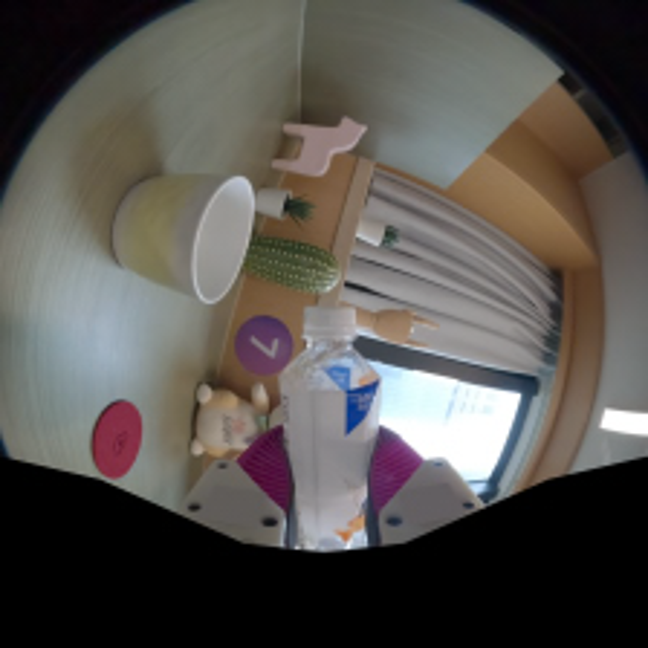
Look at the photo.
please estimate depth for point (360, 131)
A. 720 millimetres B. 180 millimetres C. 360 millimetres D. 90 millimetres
C
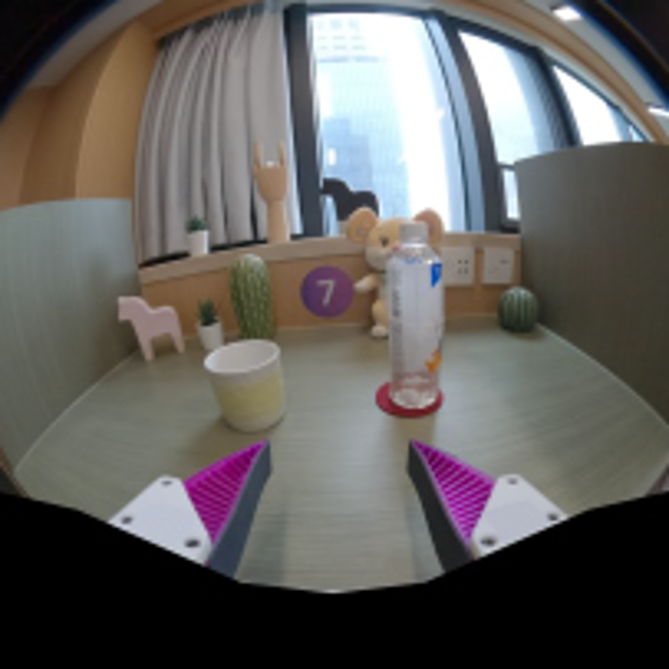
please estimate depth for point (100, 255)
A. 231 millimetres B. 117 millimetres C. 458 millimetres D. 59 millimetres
C
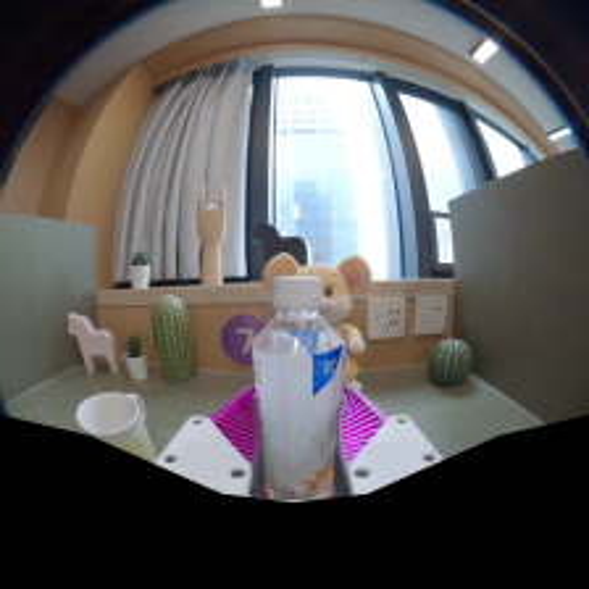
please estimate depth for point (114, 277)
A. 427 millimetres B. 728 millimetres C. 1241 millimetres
B
